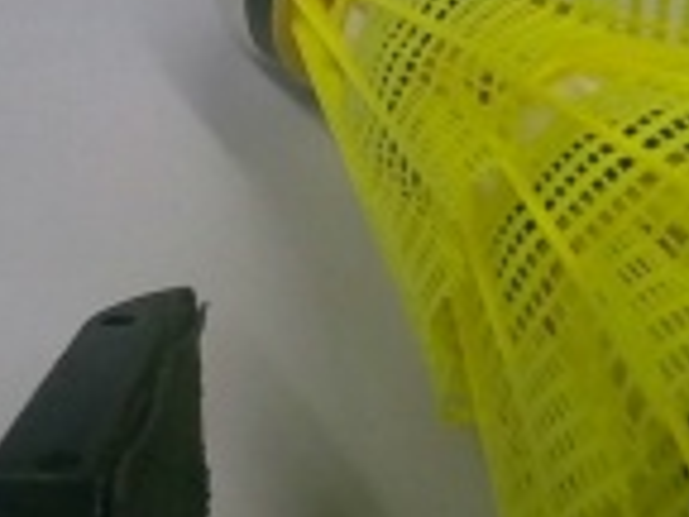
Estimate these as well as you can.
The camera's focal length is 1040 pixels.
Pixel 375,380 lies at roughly 0.127 m from the camera.
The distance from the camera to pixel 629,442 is 0.072 m.
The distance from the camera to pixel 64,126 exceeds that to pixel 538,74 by 0.058 m.
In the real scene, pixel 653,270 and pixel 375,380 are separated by 0.057 m, point to point.
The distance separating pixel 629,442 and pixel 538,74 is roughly 0.034 m.
